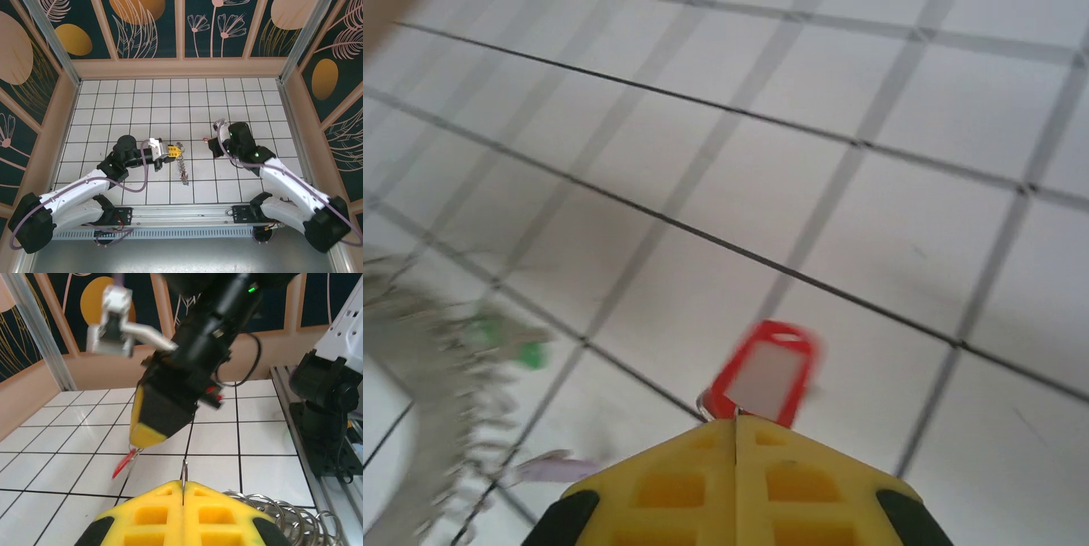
How far from the camera would you say the purple key at (550, 466) is? In cm, please. Digits only.

26.6

Between the green key at (520, 344) and the spot at pixel (970, 311), which is nearer the lens?

spot at pixel (970, 311)

What's the distance from my viewpoint to the spot at pixel (550, 72)? In cm, please. Digits only.

42.2

